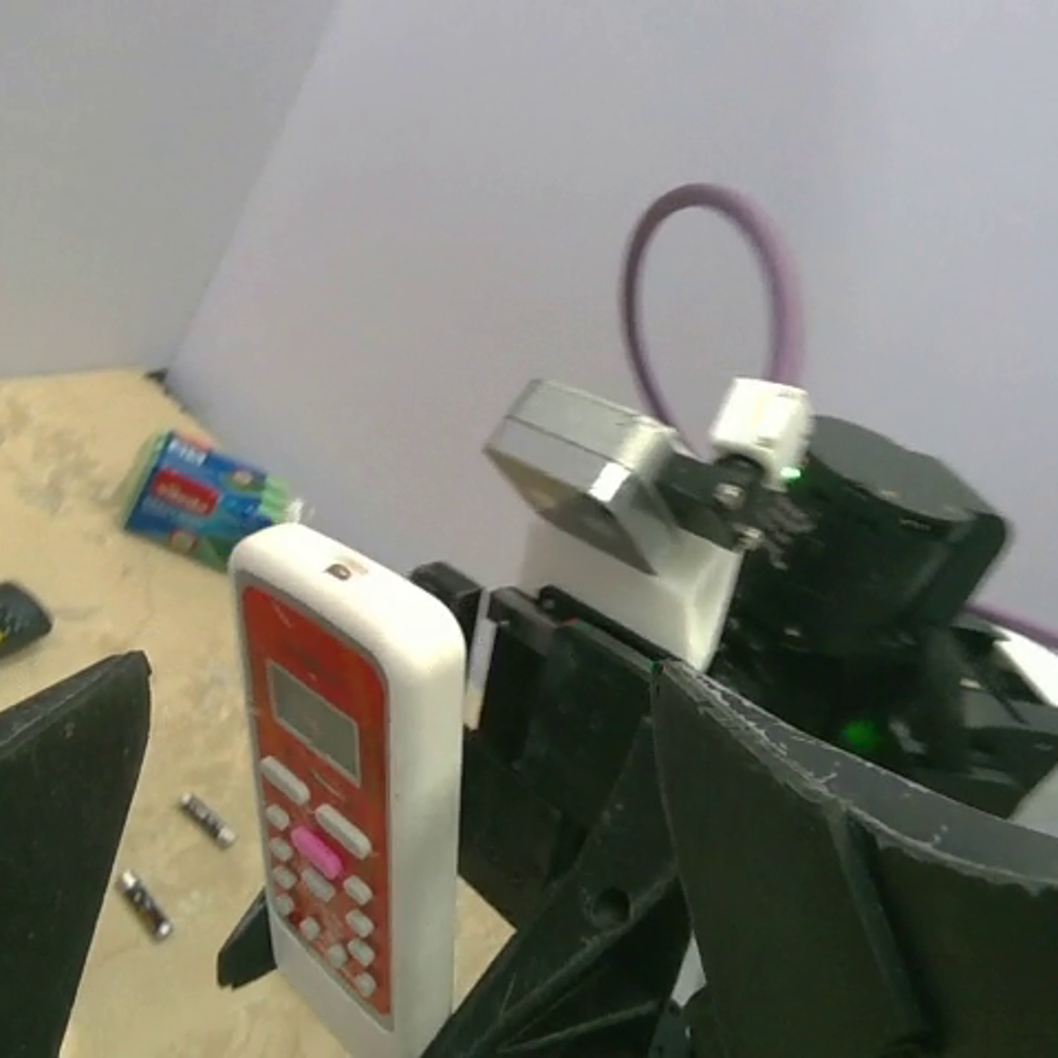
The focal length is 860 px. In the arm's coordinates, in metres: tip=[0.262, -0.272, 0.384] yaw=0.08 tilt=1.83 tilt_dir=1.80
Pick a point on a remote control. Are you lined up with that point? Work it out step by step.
Remote control: pixel (353, 655)
Where the gripper would land if lowered vertically: (396, 677)
Offset right in the image ≈ -0.009 m
Offset up in the image ≈ -0.001 m
Image right, in the arm's axes = (cos(yaw), sin(yaw)) = (cos(0.08), sin(0.08)) = (0.997, 0.080)
Image up, in the arm's axes = (-sin(yaw), cos(yaw)) = (-0.080, 0.997)
Move = offset right · image right + offset up · image up = -0.009 · (0.997, 0.080) + (-0.001) · (-0.080, 0.997) = (-0.009, -0.002) m
Goal = tip + move = (0.262, -0.272) + (-0.009, -0.002) = (0.253, -0.274) m
Distance to move = √((-0.009)² + (-0.002)²) = 0.009 m
Lined up (within 0.02 m)? 0.009 < 0.02, so yes
